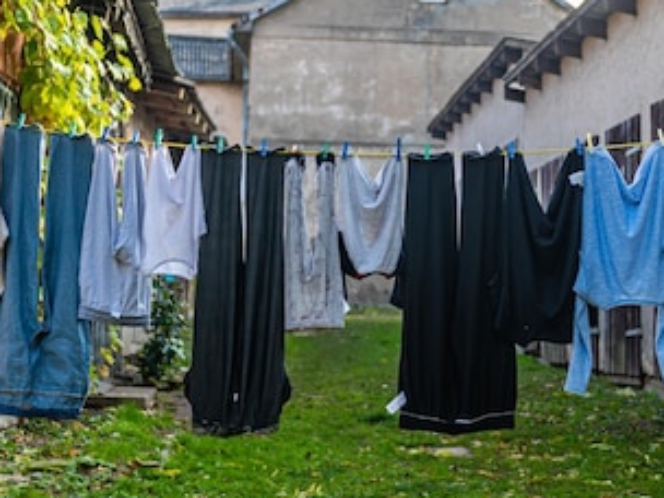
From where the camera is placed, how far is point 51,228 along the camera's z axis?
566cm

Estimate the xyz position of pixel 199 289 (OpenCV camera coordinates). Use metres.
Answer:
(-0.62, 0.19, 5.88)

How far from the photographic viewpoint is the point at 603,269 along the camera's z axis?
5641 mm

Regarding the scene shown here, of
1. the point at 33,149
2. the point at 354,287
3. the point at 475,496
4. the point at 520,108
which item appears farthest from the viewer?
the point at 354,287

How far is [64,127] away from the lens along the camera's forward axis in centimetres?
919

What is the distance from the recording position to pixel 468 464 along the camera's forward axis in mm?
9342

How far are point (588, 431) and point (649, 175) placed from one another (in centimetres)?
514

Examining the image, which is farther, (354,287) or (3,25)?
(354,287)

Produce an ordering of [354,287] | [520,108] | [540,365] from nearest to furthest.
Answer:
[540,365] < [520,108] < [354,287]

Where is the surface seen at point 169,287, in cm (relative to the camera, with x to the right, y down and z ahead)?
(-189, 45, 1444)

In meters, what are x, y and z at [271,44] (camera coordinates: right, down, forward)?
(-1.26, -4.35, 26.05)

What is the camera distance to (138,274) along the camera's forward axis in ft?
18.6

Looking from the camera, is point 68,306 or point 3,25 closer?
point 68,306

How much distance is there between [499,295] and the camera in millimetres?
5758

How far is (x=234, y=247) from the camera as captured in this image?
19.0 ft

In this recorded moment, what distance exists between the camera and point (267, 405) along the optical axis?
5787mm

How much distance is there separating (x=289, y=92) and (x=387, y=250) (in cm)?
2032

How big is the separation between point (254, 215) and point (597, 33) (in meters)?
8.51

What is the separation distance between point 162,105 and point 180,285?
2636 mm

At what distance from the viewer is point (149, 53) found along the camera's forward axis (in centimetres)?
1303

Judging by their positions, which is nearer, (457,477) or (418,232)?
(418,232)

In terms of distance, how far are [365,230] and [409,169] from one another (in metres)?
0.37

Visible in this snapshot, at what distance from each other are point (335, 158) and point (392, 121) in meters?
20.0
